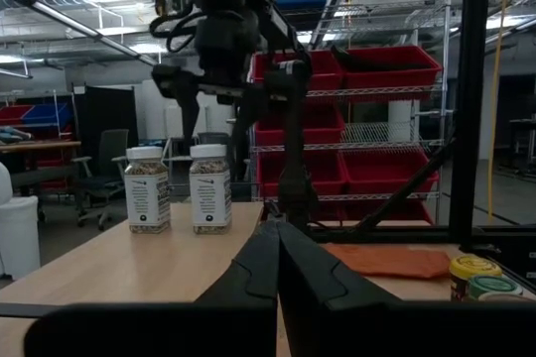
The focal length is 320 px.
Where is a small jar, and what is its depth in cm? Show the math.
Pixel: (145, 173)
Opposite edges: (143, 147), (150, 232)
Span in pixels = √((150 - 143)² + (232 - 147)²) = 85 px
Real span ≈ 10.6 cm
Distance from the camera = focal length × real span / span in pixels = 320 × 10.6 / 85 = 39.9 cm
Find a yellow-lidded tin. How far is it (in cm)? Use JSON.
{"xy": [469, 266], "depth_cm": 36.1}
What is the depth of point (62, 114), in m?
4.11
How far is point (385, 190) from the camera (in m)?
2.07
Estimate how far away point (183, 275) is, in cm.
28.5
